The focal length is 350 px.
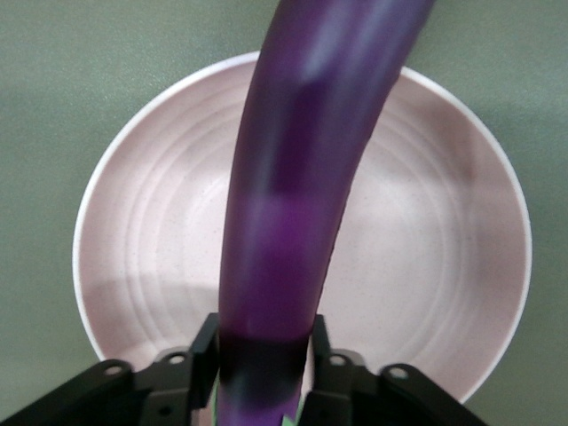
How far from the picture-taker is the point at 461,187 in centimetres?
15.0

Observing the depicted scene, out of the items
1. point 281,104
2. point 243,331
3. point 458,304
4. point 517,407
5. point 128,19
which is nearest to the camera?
point 281,104

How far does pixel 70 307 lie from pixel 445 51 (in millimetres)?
222

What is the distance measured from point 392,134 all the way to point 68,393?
146 millimetres

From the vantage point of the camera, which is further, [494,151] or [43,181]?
[43,181]

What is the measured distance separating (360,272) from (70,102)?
15.6cm

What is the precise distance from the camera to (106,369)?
10.8cm

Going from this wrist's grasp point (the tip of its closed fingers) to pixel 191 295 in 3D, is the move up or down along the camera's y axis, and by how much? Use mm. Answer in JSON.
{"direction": "up", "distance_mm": 23}

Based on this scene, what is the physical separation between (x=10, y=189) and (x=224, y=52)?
4.74 inches

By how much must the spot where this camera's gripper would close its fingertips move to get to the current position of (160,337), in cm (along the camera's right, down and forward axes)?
(-5.3, -0.1, 0.8)

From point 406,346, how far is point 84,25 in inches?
8.39

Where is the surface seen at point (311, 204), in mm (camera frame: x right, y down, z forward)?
(8, -4, 104)

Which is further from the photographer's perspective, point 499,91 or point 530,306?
point 530,306

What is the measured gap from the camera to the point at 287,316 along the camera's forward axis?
0.388 ft

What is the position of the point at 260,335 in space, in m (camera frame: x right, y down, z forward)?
(-0.009, 0.041, 0.120)

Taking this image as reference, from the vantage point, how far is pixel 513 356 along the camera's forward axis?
19.5cm

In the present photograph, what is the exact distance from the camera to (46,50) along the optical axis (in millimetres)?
146

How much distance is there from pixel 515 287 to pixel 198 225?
0.147 meters

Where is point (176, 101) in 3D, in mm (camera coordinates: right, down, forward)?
(-42, -44, 131)

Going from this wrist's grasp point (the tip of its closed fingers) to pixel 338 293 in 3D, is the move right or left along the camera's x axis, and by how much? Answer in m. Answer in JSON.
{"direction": "right", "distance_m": 0.036}

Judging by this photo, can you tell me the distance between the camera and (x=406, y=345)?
180 mm

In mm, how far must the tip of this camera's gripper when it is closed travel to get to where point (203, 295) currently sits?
39

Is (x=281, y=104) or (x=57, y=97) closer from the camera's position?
(x=281, y=104)

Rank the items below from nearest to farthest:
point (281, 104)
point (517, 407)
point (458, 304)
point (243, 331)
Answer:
point (281, 104)
point (243, 331)
point (458, 304)
point (517, 407)

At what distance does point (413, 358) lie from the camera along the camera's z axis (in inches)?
7.10

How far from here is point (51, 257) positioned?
172 mm

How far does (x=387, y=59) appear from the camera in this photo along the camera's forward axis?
0.092 m
